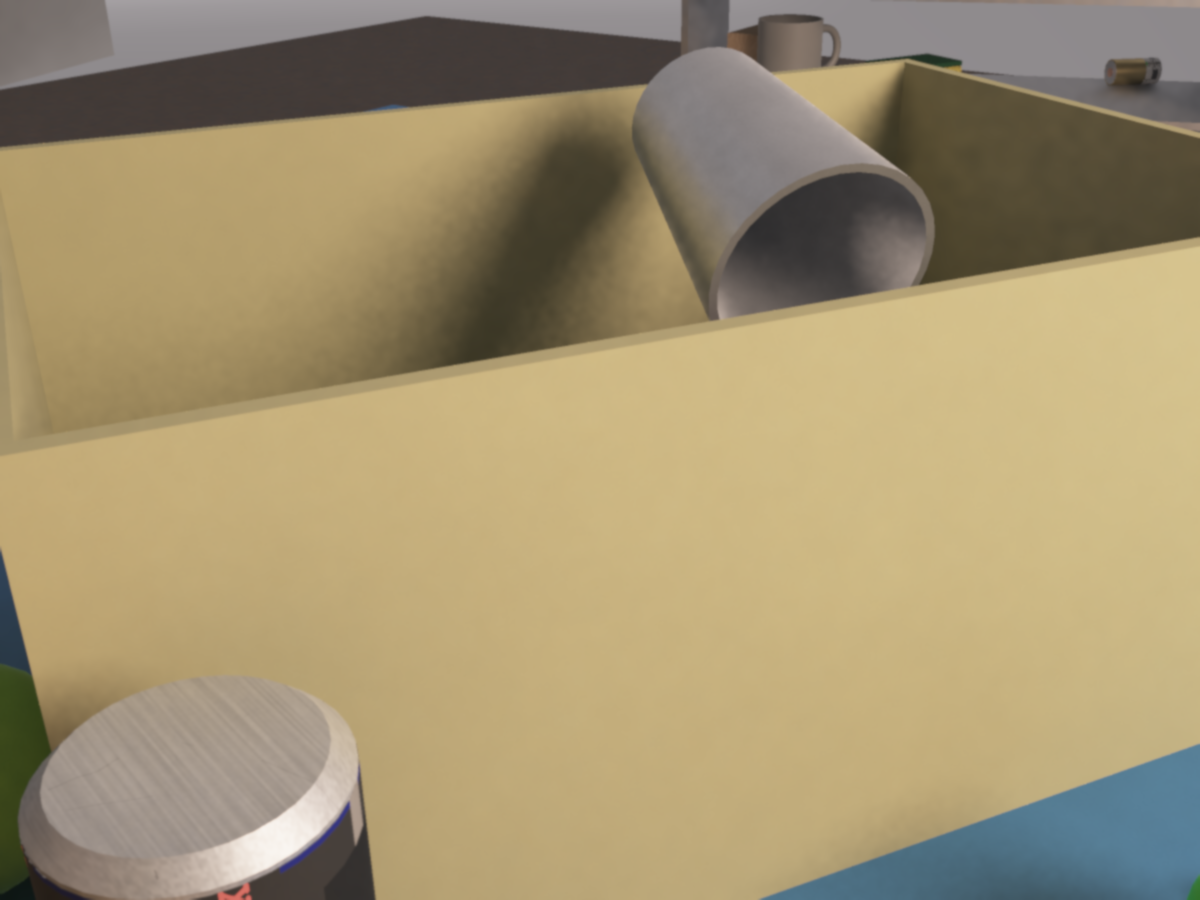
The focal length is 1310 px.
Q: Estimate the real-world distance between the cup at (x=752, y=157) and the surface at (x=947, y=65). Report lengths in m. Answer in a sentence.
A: The vector from the cup at (x=752, y=157) to the surface at (x=947, y=65) has a length of 1.364 m.
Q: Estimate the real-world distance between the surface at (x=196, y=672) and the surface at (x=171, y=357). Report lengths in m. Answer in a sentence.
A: The vector from the surface at (x=196, y=672) to the surface at (x=171, y=357) has a length of 0.257 m.
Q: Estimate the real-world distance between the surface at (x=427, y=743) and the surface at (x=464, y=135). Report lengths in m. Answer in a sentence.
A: The vector from the surface at (x=427, y=743) to the surface at (x=464, y=135) has a length of 0.282 m.
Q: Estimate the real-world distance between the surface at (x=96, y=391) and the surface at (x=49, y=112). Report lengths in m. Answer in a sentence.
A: The vector from the surface at (x=96, y=391) to the surface at (x=49, y=112) has a length of 4.324 m.
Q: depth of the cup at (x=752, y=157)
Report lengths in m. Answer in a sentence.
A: Relative to the camera, the cup at (x=752, y=157) sits at a depth of 0.405 m.
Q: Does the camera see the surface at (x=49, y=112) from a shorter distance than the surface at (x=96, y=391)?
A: nope
